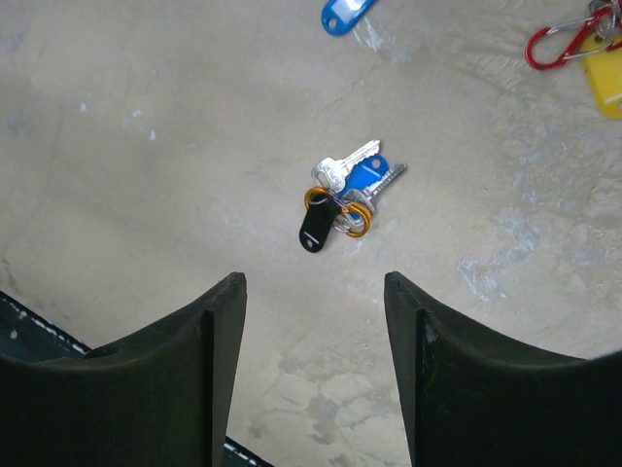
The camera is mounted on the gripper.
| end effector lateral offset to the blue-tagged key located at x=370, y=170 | Right: 4 cm |
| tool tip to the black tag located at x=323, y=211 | 12 cm |
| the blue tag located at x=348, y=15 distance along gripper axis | 18 cm |
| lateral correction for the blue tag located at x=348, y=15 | Right |
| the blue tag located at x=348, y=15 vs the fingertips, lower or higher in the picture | Higher |
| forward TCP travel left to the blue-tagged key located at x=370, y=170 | 12 cm |
